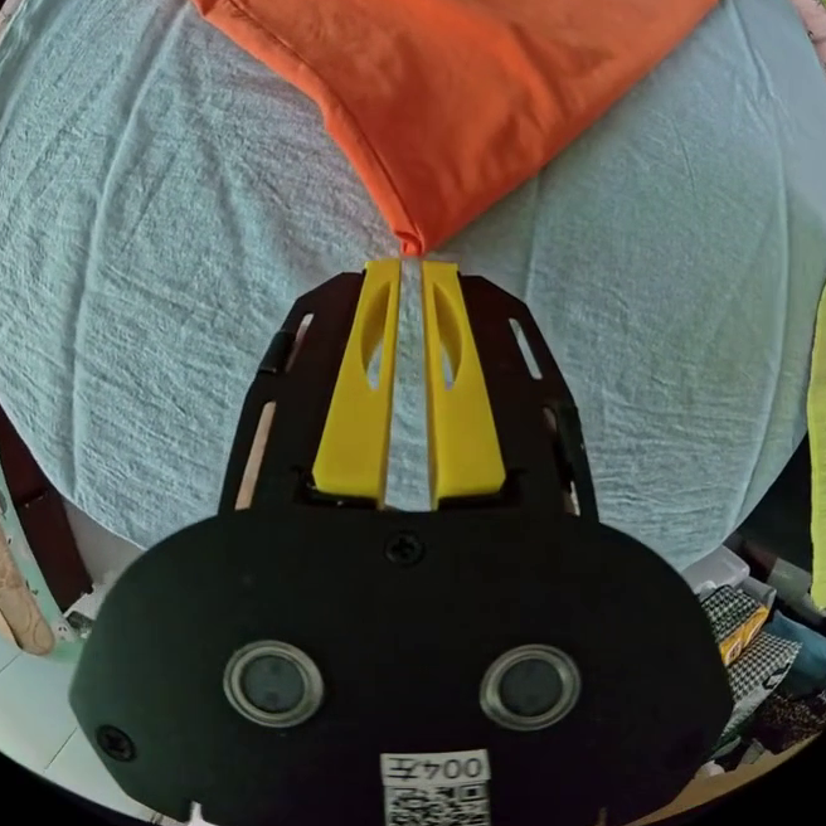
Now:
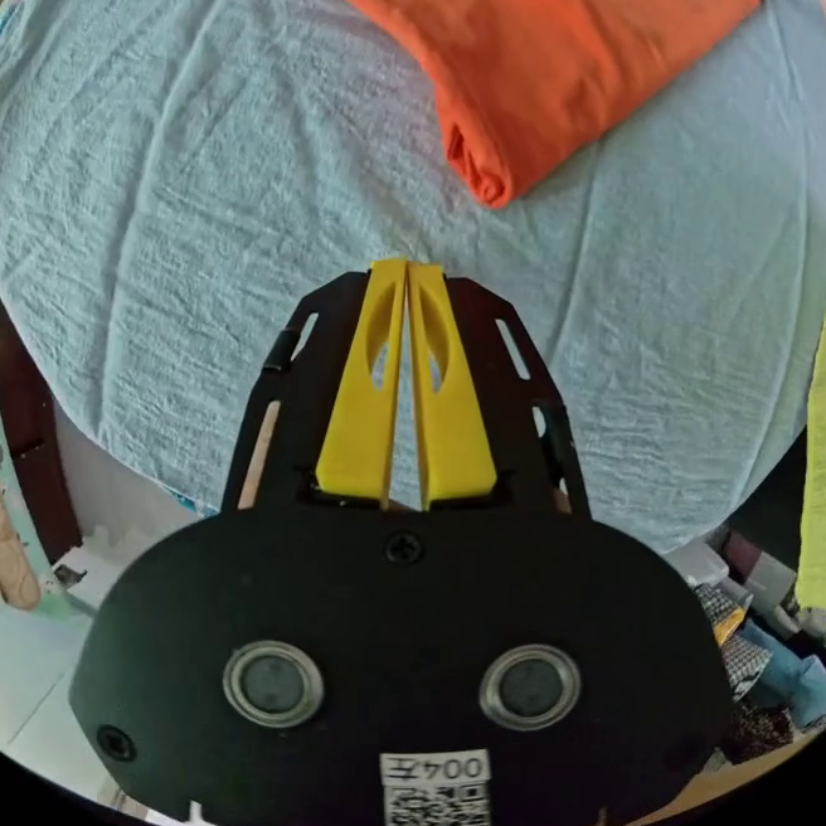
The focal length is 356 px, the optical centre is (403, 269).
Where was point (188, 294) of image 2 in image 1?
[136, 368]
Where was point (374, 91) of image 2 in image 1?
[296, 155]
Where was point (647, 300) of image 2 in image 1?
[606, 341]
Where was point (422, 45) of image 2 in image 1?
[331, 105]
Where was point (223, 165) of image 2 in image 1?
[158, 242]
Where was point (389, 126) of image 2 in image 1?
[311, 190]
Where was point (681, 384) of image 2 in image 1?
[654, 423]
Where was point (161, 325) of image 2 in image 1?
[116, 397]
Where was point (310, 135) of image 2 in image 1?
[235, 207]
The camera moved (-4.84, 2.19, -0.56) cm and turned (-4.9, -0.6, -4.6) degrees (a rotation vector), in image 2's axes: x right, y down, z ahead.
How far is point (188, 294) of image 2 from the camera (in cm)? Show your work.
In image 1: (136, 368)
Lens distortion: too large to triangulate
Depth by eye ≈ 23.8 cm
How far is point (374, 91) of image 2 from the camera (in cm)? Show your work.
In image 1: (296, 155)
Lens distortion: too large to triangulate
Depth by eye ≈ 24.9 cm
